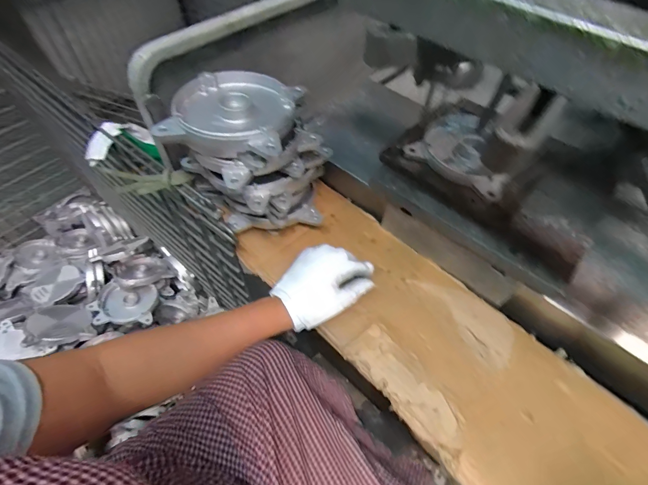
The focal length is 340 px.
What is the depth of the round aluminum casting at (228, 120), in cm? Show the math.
Edges: (150, 127), (293, 127)
Physical span ~ 17.5 cm
Span in the image = 293 - 150 = 143 px
Depth = focal length * physical span / span in the image = 340 * 17.5 / 143 = 41.6 cm
